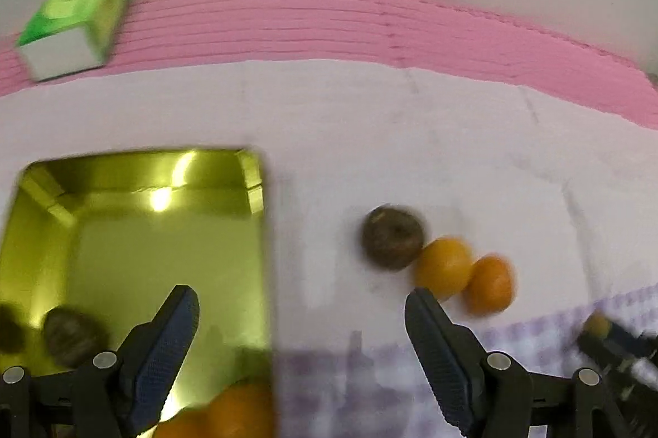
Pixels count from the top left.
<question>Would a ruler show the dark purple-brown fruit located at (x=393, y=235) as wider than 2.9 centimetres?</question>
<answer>yes</answer>
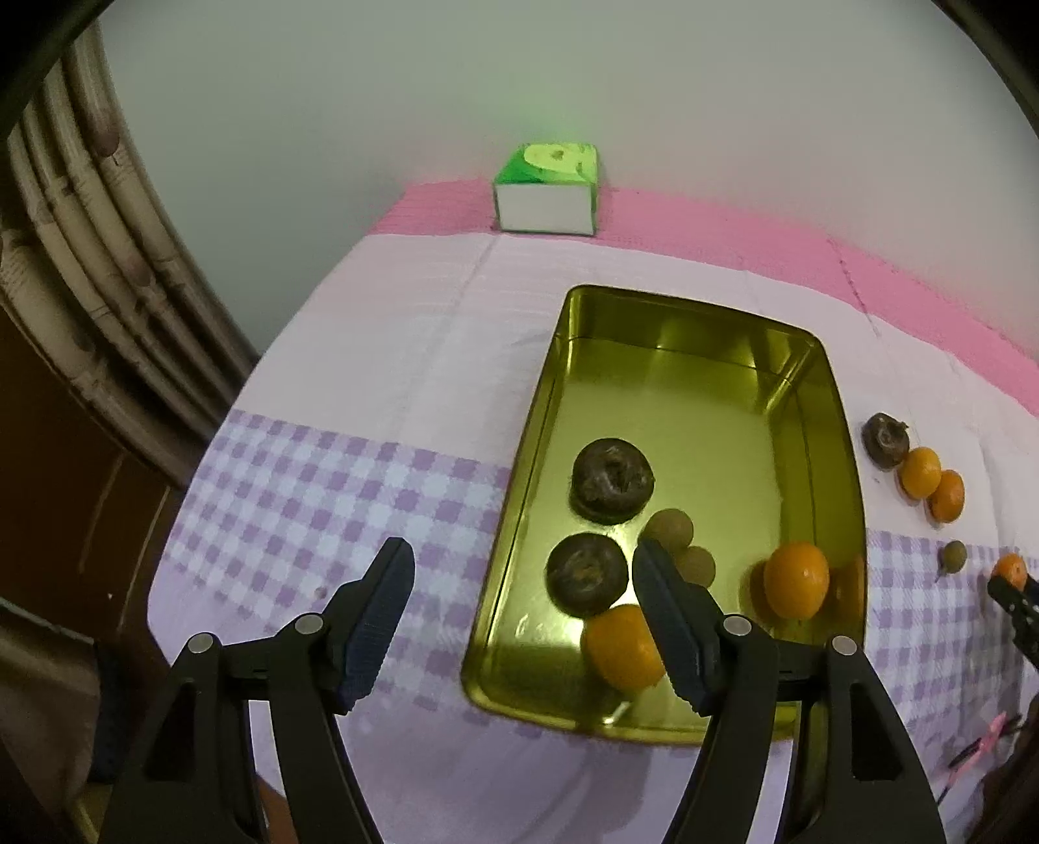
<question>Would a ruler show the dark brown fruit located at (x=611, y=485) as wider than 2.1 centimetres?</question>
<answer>yes</answer>
